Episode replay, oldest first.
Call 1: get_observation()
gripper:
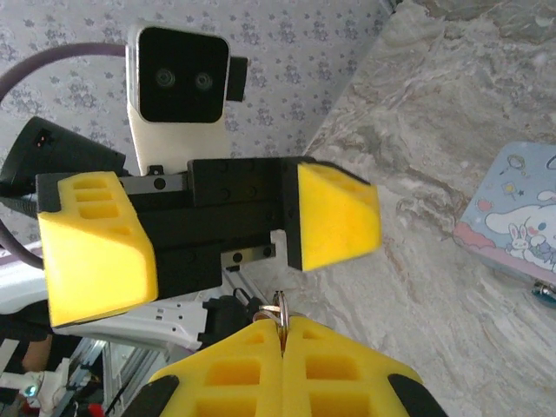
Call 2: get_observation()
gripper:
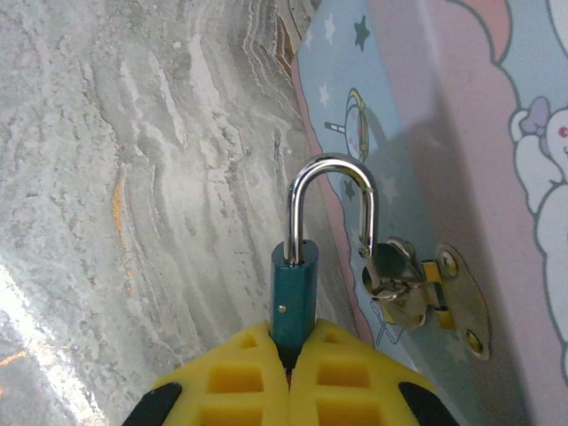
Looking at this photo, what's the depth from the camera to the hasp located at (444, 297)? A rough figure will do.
approx. 7 cm
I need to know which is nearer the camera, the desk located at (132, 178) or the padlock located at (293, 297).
the padlock
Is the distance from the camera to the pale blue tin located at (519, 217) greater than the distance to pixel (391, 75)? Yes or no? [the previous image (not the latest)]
no
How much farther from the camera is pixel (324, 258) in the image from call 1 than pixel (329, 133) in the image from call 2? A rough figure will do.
5 cm
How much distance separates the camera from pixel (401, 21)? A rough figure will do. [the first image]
approx. 72 cm
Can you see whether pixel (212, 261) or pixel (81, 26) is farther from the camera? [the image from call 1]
pixel (81, 26)
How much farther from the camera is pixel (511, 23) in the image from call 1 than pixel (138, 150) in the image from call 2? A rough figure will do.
40 cm
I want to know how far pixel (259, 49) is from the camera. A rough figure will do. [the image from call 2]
approx. 12 cm
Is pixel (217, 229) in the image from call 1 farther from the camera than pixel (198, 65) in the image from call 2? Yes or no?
yes
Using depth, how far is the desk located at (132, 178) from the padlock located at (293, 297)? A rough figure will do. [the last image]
approx. 7 cm
